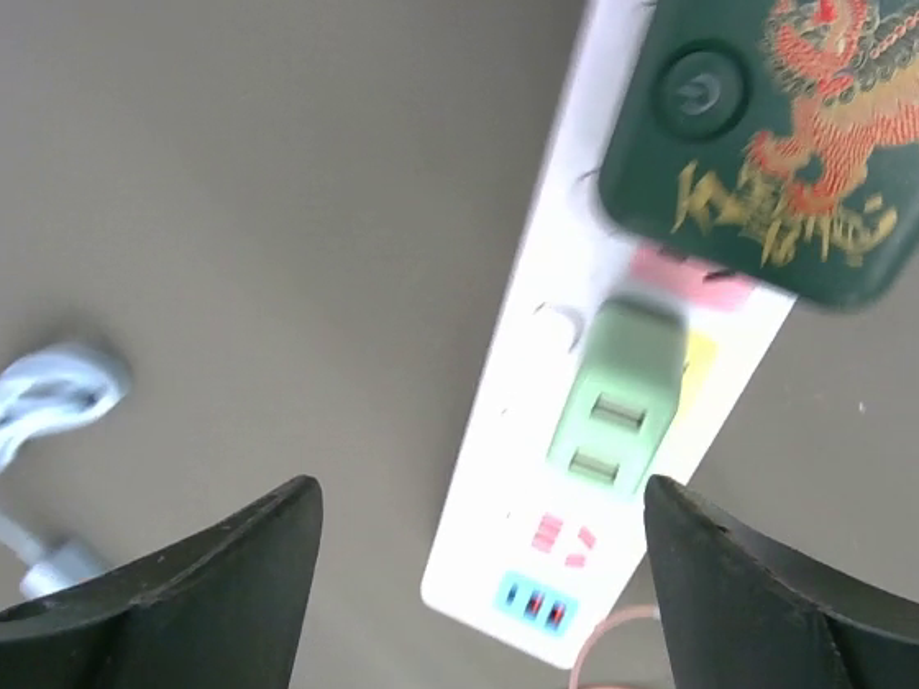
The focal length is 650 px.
If someone said the white power strip at pixel (534, 542) is farther from the camera than the green adapter at pixel (621, 406), would they be right or wrong?
a. right
b. wrong

a

If a robot cleared objects in order of distance from the camera, nearest first, would the white power strip at pixel (534, 542) be cleared before the green adapter at pixel (621, 406)?
a. no
b. yes

a

